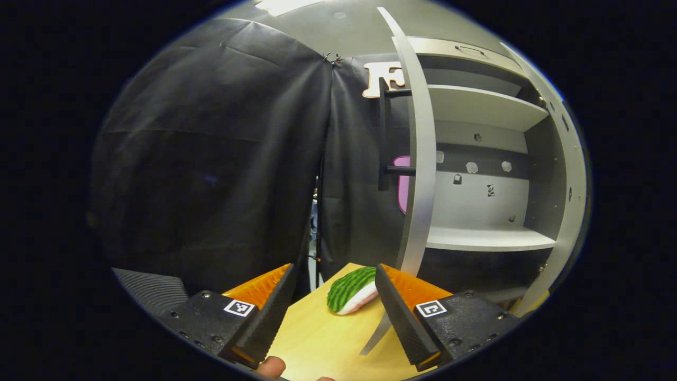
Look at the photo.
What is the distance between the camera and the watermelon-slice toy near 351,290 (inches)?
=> 16.9 inches.
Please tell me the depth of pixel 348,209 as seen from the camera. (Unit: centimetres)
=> 77.7 centimetres.
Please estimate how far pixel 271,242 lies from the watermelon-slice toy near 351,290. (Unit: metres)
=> 0.347 metres.
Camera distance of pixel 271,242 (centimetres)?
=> 57.3 centimetres.
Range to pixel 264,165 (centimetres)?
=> 52.1 centimetres.
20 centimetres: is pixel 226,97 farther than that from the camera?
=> Yes.
